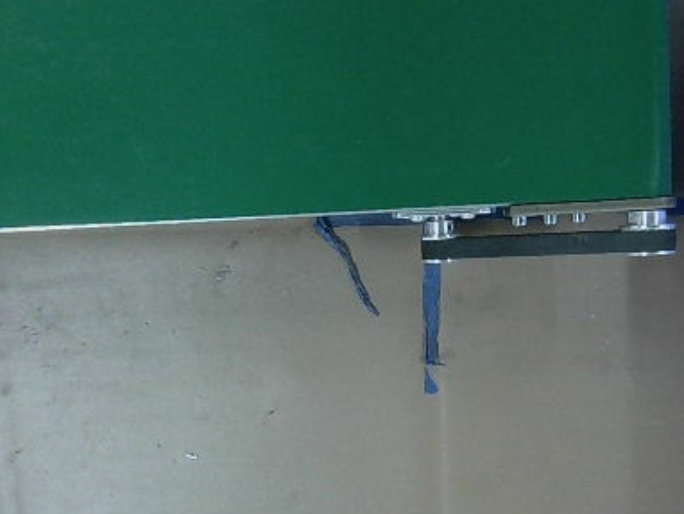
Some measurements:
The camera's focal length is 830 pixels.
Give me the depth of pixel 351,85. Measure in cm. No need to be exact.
approx. 39 cm
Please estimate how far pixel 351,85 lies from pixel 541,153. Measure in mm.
approx. 94 mm
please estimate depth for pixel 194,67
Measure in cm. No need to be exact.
approx. 40 cm
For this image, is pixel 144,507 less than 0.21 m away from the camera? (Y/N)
N
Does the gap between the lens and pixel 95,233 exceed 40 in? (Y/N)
N
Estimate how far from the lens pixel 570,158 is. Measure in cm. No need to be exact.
approx. 38 cm
